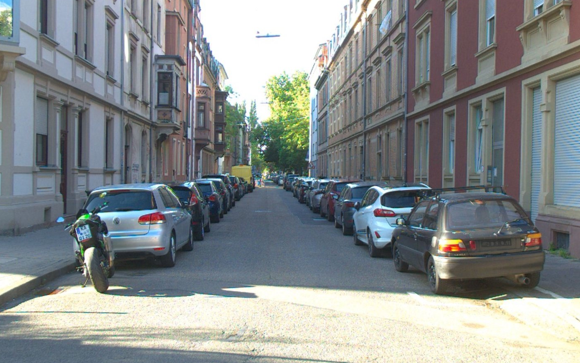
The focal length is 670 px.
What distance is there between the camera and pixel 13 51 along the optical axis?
14.2m

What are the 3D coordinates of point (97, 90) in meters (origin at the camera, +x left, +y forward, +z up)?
(6.73, 23.11, 3.01)

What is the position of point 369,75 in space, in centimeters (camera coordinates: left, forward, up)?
(-473, 3968, 602)

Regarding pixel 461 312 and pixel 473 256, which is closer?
pixel 461 312

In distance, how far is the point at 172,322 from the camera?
7259 millimetres

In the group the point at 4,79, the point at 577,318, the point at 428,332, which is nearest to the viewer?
the point at 428,332

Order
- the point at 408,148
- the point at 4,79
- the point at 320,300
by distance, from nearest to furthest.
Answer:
the point at 320,300
the point at 4,79
the point at 408,148

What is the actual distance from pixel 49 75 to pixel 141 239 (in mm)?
8265

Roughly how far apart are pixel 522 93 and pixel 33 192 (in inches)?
488

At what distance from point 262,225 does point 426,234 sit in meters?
11.7

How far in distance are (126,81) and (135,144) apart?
3184mm

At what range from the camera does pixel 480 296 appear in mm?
9578

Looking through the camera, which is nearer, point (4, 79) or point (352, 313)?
point (352, 313)

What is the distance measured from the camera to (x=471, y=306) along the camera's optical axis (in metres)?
8.81

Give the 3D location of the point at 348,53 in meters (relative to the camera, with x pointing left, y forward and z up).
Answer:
(-4.39, 49.78, 9.14)

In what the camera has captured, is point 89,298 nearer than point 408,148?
Yes

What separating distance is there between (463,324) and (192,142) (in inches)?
1837

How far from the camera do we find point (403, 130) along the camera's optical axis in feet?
97.5

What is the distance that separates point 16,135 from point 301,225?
9.51 metres

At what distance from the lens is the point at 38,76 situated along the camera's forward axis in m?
17.0

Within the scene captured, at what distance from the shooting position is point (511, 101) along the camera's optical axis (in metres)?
16.8

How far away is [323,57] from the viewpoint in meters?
72.0

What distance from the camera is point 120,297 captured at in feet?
28.8
